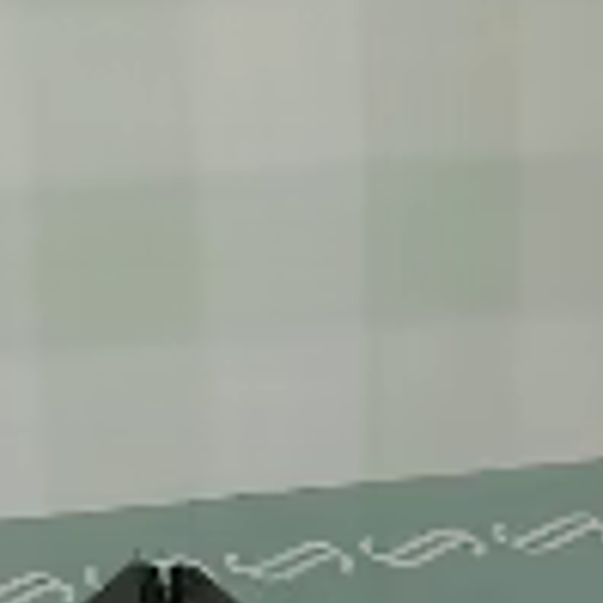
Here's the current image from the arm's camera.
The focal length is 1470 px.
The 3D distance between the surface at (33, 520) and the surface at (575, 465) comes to 137 mm.
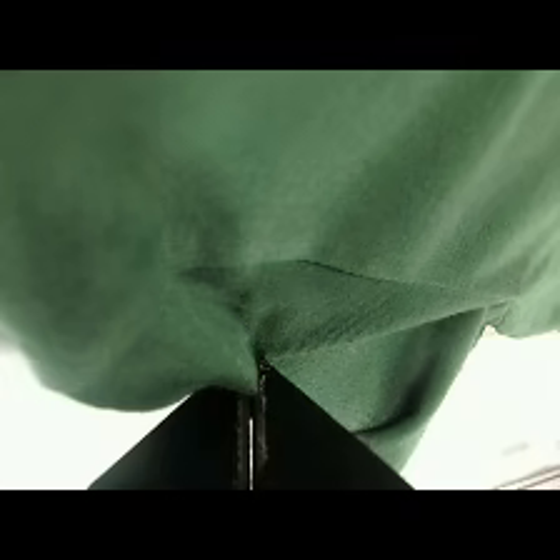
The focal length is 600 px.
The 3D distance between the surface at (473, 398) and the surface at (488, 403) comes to 24 mm.
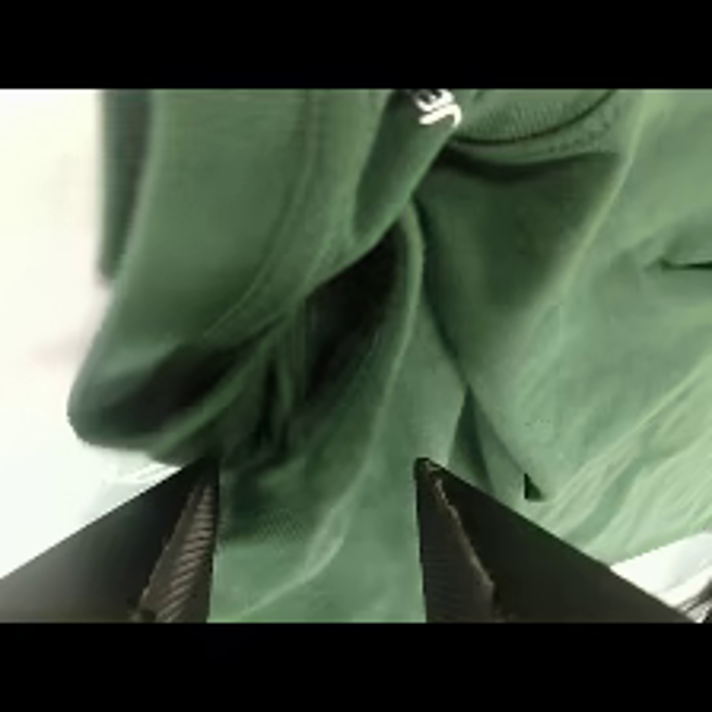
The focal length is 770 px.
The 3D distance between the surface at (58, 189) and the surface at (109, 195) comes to 9 mm.
